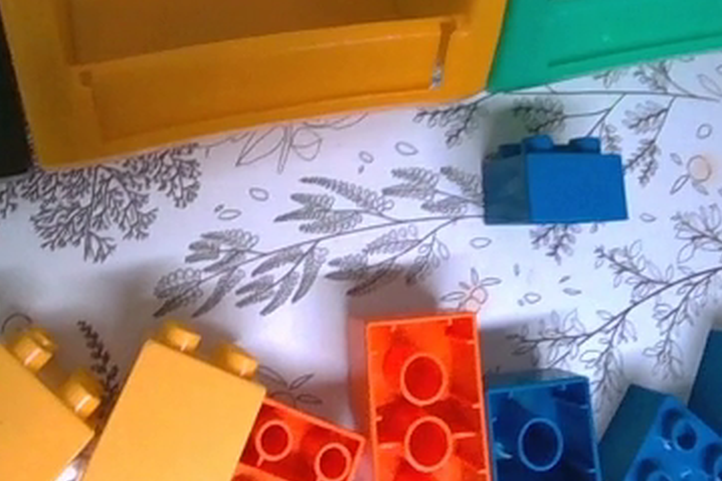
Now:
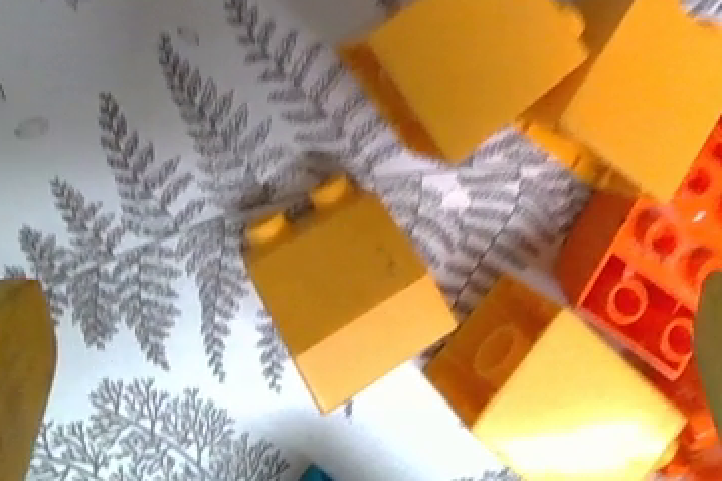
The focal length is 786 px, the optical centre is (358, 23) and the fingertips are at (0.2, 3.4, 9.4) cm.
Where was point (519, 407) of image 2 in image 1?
out of view
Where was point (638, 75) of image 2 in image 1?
[148, 438]
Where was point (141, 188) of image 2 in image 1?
out of view
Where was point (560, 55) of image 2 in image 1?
[61, 447]
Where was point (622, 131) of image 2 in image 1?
out of view
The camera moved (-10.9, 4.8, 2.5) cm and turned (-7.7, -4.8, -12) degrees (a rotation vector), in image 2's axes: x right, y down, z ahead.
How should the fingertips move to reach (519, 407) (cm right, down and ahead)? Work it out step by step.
Match in image 1: out of view, so can't triangulate
Depth by eye: about 15.8 cm
Right of the camera = (x - centre x) * depth / focal length = (519 - 358) * 15.8 / 786 = 3.2 cm
Down from the camera = (y - centre y) * depth / focal length = (407 - 23) * 15.8 / 786 = 7.7 cm
Offset = (right, down, depth) - fingertips = (3.2, 7.7, 15.8) - (0.2, 3.4, 9.4) = (3.0, 4.3, 6.4) cm
Would closing now pinch that exact spot? no
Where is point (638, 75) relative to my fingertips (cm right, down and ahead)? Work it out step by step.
Match in image 1: (148, 438)
Lens distortion: small
With the camera's turn undone = (148, 438) rotated by (7.7, 4.8, 12) degrees = (162, 264)
Shift in x = 162 - 638 = -476 px
Pixels from centre = 162 - 358 = -196 px
Depth = (focal length * move right - pixels from centre * move ahead) / shift = (786 * (-10.9) - (-196) * 2.5) / (-476) = (-8567.4 - (-490)) / (-476) = -8077.4 / (-476) = 17.0 cm
Right of the camera = (x - centre x) * depth / focal length = (638 - 358) * 17.0 / 786 = 6.1 cm
Down from the camera = (y - centre y) * depth / focal length = (75 - 23) * 17.0 / 786 = 1.1 cm
Offset = (right, down, depth) - fingertips = (6.1, 1.1, 17.0) - (0.2, 3.4, 9.4) = (5.9, -2.3, 7.6) cm
Would closing now pinch that exact spot? no
